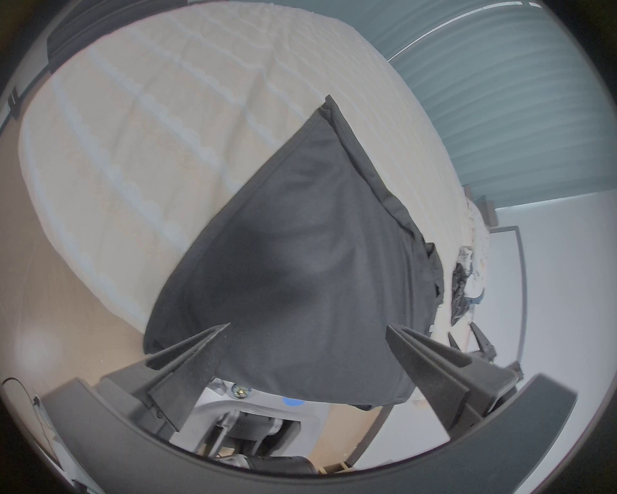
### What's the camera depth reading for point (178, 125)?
0.117 metres

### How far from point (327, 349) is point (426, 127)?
1.054 metres

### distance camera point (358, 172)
0.245 metres

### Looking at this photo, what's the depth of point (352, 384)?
0.212 metres

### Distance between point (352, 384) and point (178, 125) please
0.403 metres

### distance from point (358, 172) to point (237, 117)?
0.187 metres

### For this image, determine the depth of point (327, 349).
0.189 metres

